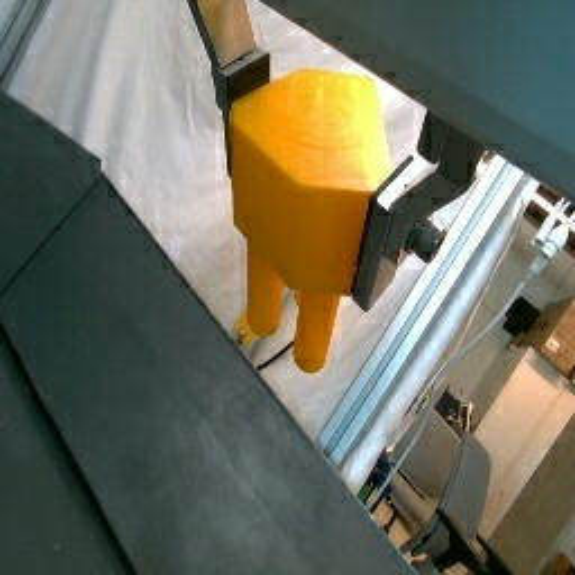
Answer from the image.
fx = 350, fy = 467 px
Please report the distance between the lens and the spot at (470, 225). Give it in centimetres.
46.6
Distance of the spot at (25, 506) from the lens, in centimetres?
29.9
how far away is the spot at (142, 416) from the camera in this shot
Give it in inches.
15.4
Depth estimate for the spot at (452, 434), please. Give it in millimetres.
2928
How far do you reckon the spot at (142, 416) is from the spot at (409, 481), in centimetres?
295.4
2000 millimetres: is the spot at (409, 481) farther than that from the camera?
yes
